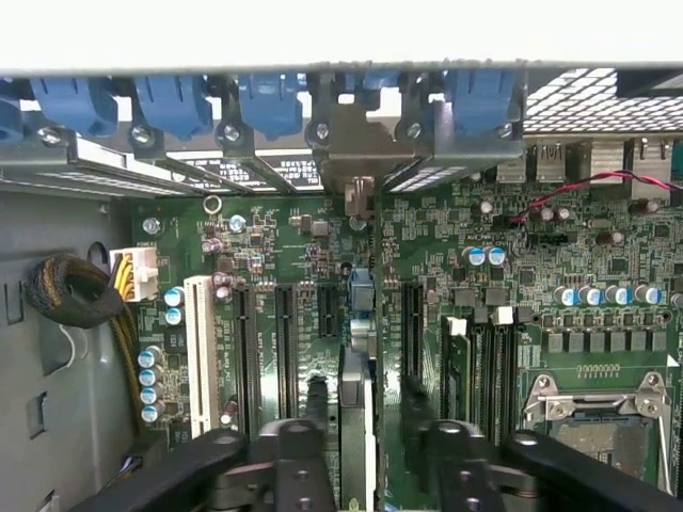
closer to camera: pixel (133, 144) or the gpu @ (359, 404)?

pixel (133, 144)

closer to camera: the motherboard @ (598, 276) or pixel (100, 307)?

pixel (100, 307)

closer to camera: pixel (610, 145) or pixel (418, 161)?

pixel (418, 161)

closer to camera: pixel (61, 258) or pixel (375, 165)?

pixel (375, 165)

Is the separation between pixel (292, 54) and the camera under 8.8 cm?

yes

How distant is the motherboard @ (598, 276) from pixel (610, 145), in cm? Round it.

7 cm

